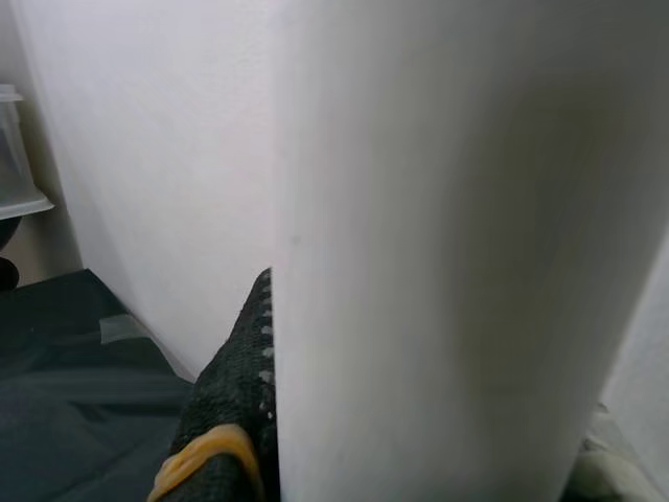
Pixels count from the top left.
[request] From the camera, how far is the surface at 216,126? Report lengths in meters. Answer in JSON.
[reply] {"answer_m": 0.312}
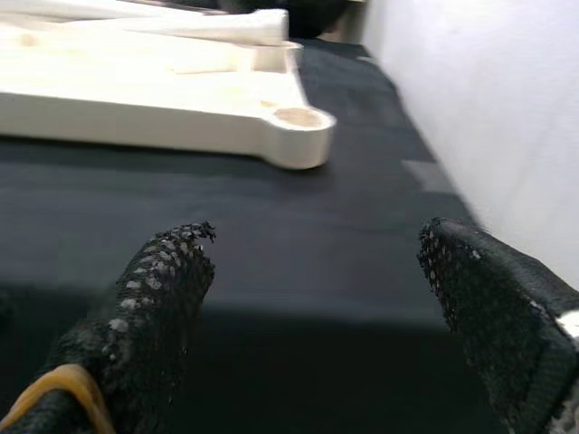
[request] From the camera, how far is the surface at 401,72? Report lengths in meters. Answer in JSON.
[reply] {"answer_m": 0.625}
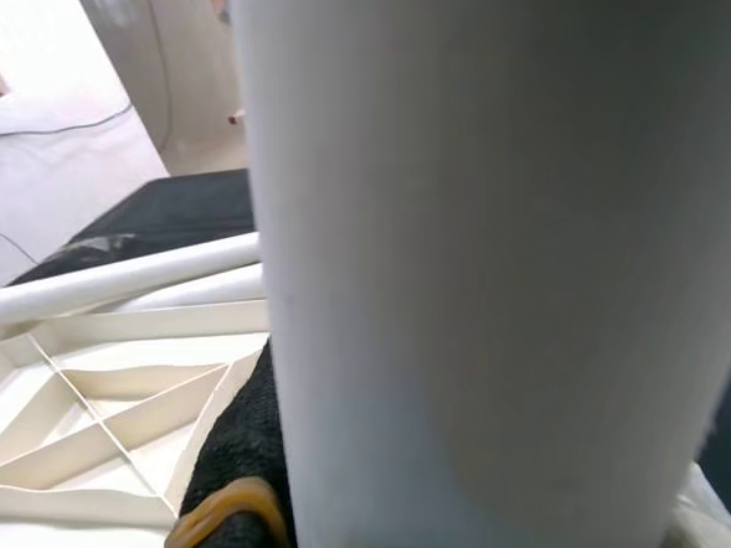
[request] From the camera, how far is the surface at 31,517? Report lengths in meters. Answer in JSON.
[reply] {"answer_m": 0.287}
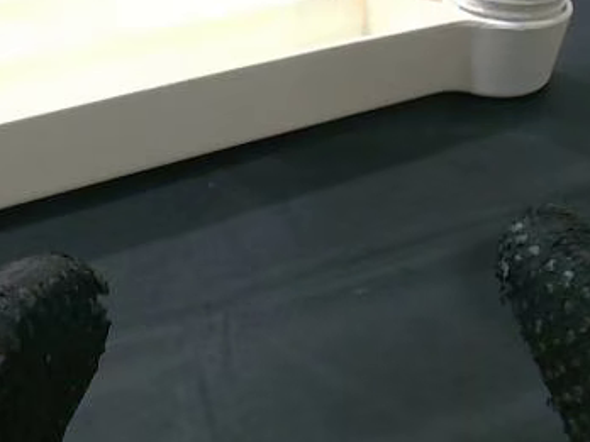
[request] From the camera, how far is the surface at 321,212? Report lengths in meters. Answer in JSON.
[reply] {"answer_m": 0.249}
